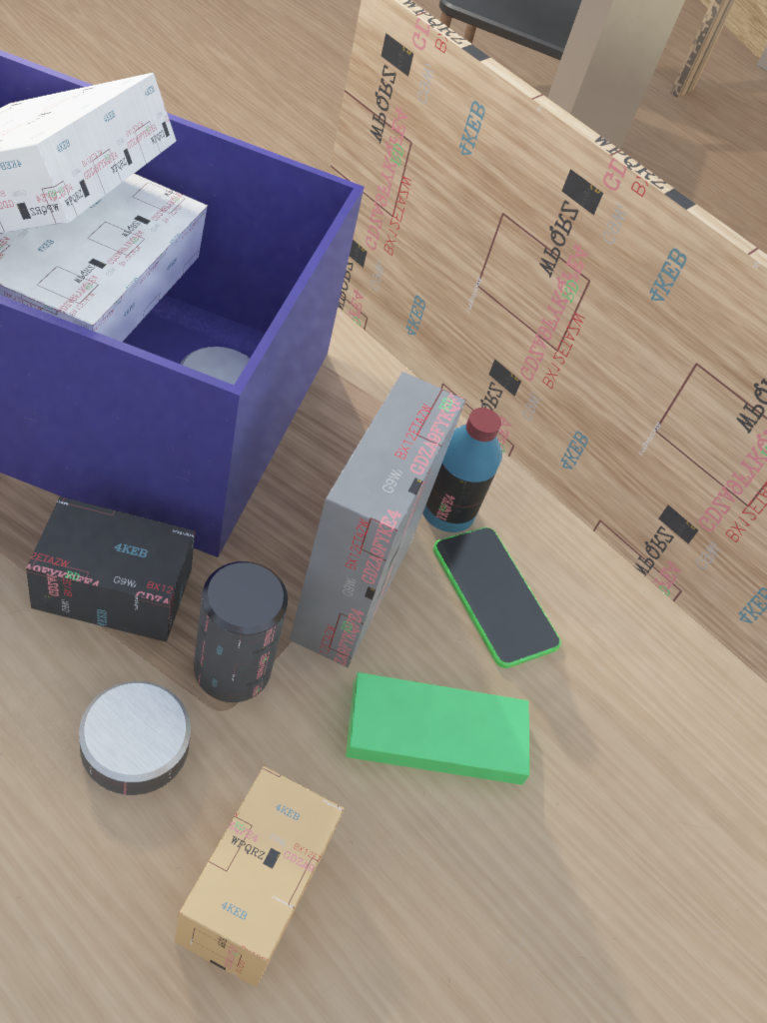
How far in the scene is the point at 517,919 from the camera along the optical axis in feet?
2.683

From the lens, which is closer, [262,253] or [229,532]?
[229,532]

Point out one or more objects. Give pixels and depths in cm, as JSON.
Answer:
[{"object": "box", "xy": [111, 568], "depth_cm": 85.8}, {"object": "bottle", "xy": [465, 473], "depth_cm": 96.2}]

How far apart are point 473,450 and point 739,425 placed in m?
0.433

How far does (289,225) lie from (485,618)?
42.9 cm

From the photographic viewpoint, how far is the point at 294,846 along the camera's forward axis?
2.435ft

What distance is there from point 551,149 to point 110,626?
754 millimetres

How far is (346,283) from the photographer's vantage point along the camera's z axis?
162.0cm

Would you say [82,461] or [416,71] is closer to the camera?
[82,461]

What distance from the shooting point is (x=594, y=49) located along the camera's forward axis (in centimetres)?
184.3

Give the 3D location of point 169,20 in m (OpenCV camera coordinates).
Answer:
(-0.634, -1.453, 3.093)

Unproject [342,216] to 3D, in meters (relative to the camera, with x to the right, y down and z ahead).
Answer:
(-0.037, -0.267, 0.944)

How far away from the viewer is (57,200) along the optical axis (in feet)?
2.631

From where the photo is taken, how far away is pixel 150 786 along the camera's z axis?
0.806m

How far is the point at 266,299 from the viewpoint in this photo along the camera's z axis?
1.107 meters

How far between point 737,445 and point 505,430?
14.68 inches

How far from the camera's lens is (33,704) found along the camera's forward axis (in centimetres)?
84.4

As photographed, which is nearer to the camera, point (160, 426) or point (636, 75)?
point (160, 426)
